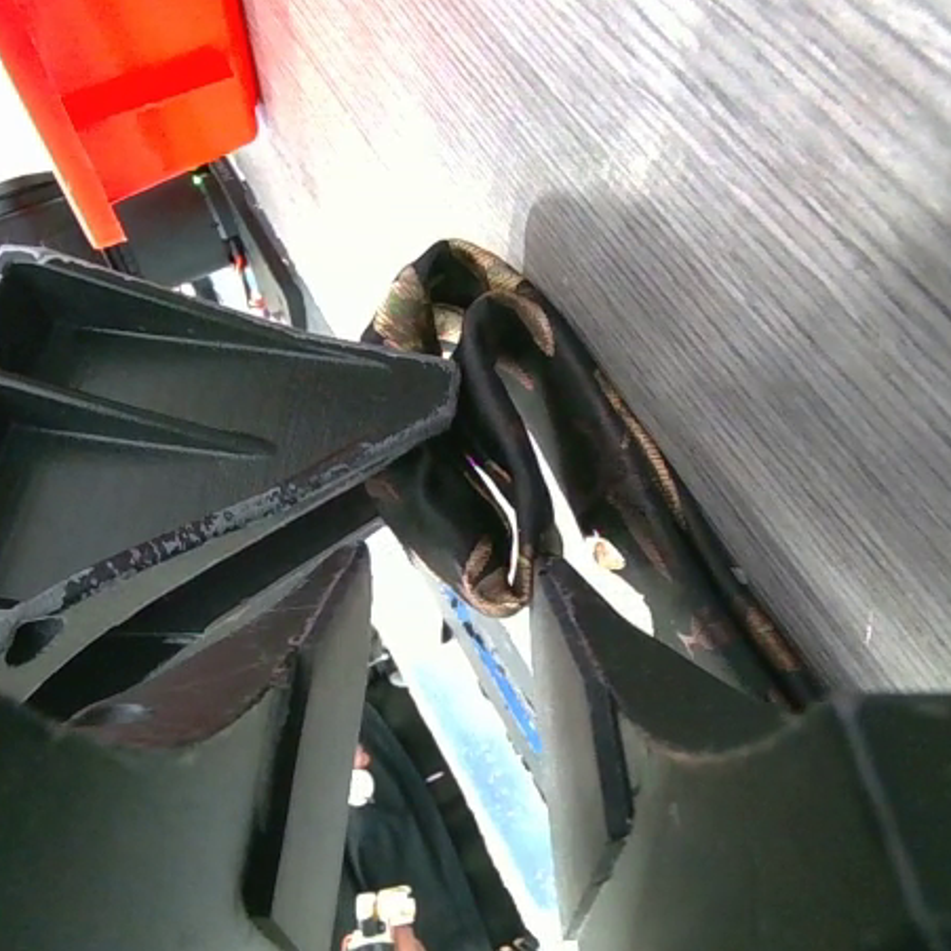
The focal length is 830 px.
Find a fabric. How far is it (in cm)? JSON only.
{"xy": [534, 382], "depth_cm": 16.7}
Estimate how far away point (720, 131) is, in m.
0.100
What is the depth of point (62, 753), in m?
0.044
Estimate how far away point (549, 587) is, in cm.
12.4
